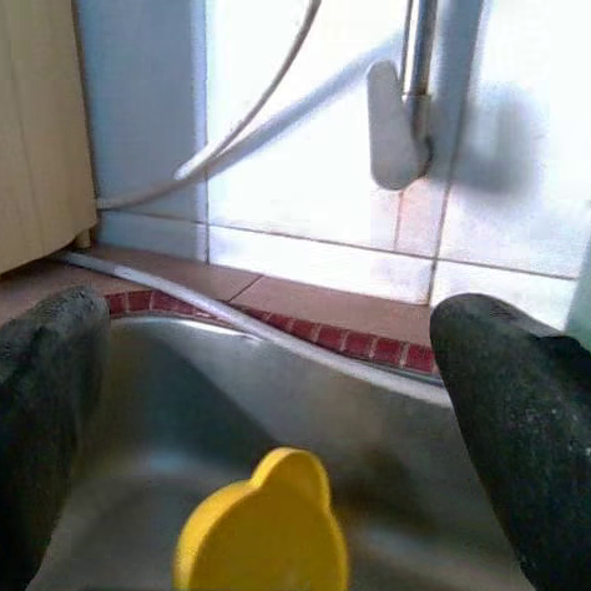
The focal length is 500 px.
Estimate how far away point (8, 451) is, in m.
0.060
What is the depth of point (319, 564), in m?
0.296
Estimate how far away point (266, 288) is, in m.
0.399
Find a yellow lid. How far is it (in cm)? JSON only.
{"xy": [262, 538], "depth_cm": 28.0}
